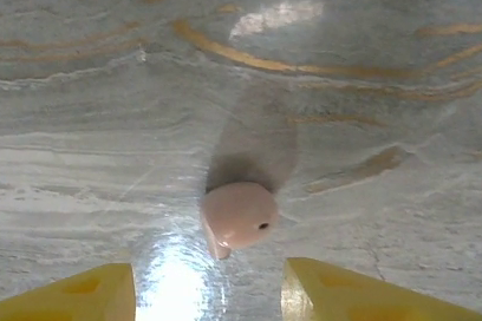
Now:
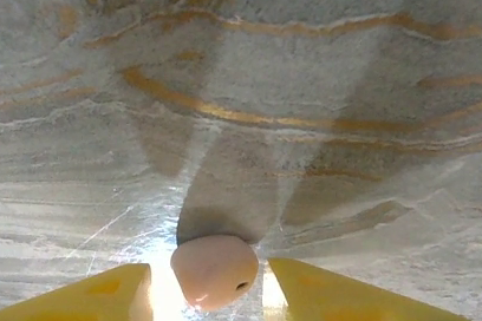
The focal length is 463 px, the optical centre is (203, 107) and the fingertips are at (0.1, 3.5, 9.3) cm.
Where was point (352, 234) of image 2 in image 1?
[361, 181]
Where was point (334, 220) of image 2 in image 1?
[346, 166]
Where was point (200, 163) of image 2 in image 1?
[231, 110]
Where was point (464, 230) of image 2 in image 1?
[460, 176]
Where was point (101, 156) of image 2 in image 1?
[146, 104]
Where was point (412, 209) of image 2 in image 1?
[413, 154]
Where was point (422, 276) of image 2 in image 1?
[424, 226]
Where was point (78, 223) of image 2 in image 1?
[119, 173]
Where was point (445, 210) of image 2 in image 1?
[442, 155]
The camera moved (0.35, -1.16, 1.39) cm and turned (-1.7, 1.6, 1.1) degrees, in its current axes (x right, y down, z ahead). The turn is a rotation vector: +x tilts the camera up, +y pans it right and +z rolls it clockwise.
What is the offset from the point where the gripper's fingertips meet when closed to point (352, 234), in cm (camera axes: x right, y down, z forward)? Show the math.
In image 1: (361, 181)
Lens distortion: small
Without the rotation = (361, 181) rotated by (1.7, -1.6, -1.1) degrees = (347, 163)
Disparity in y = 163 − 234 = -71 px
Pixels from centre = 163 − 107 = 56 px
Depth = (focal length × move down − pixels from centre × move ahead) / disparity = (463 × (-1.16) − 56 × 1.39) / (-71) = (-537.08 − 77.84) / (-71) = -614.92 / (-71) = 8.7 cm
Right of the camera = (x − centre x) × depth / focal length = (352 − 203) × 8.7 / 463 = 2.8 cm
Down from the camera = (y − centre y) × depth / focal length = (234 − 107) × 8.7 / 463 = 2.4 cm
From the fingertips = (right, down, depth) − fingertips = (2.8, 2.4, 8.7) − (0.1, 3.5, 9.3) = (2.7, -1.1, -0.6) cm
Between the fingers? maybe
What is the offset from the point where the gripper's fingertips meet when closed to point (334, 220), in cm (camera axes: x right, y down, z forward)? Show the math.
In image 1: (346, 166)
Lens distortion: small
Without the rotation = (346, 166) rotated by (1.7, -1.6, -1.1) degrees = (332, 149)
Disparity in y = 149 − 220 = -71 px
Pixels from centre = 149 − 107 = 42 px
Depth = (focal length × move down − pixels from centre × move ahead) / disparity = (463 × (-1.16) − 42 × 1.39) / (-71) = (-537.08 − 58.38) / (-71) = -595.46 / (-71) = 8.4 cm
Right of the camera = (x − centre x) × depth / focal length = (334 − 203) × 8.4 / 463 = 2.4 cm
Down from the camera = (y − centre y) × depth / focal length = (220 − 107) × 8.4 / 463 = 2.1 cm
From the fingertips = (right, down, depth) − fingertips = (2.4, 2.1, 8.4) − (0.1, 3.5, 9.3) = (2.3, -1.4, -0.9) cm
Between the fingers? maybe
